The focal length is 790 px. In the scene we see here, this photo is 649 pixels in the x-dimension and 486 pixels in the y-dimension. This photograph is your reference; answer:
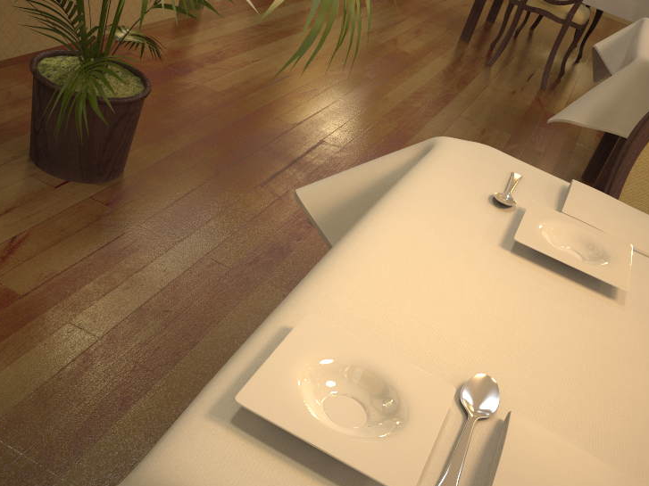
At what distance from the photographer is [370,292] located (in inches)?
34.9

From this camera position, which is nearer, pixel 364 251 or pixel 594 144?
pixel 364 251

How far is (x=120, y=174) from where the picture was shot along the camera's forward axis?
8.03 feet

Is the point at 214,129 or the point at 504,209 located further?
the point at 214,129

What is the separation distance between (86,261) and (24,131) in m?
0.71

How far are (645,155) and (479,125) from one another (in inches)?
93.4

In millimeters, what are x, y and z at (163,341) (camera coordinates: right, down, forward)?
(-380, 234, 1868)

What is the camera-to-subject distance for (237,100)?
129 inches

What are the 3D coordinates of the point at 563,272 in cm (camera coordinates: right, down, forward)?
(32, 4, 108)

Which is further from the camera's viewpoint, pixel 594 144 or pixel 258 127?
pixel 594 144

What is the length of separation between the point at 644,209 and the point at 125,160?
152cm

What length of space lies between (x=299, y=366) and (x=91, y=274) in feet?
4.64

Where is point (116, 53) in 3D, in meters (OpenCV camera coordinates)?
(-0.88, -0.80, 3.30)

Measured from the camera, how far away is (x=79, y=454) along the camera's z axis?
1522mm

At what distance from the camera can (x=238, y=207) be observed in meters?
2.52

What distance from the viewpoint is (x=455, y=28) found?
5.62 meters

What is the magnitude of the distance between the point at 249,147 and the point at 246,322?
1051 millimetres

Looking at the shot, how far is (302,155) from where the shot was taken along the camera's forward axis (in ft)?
9.84

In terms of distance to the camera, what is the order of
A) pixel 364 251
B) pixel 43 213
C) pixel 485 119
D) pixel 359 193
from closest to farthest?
pixel 364 251 < pixel 359 193 < pixel 43 213 < pixel 485 119

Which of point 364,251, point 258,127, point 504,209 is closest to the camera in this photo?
point 364,251

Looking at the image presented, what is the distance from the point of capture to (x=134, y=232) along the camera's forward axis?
2.22 metres

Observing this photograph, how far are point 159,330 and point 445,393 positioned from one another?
50.0 inches

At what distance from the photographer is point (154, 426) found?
164cm
